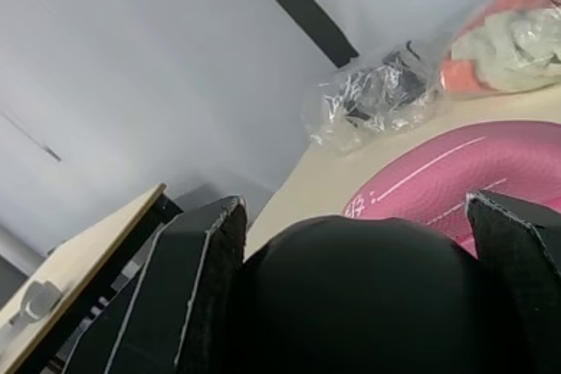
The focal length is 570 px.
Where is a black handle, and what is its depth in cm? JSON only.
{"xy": [361, 340], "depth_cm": 6.8}
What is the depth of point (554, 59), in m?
0.47
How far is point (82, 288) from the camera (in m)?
1.24
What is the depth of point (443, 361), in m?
0.07
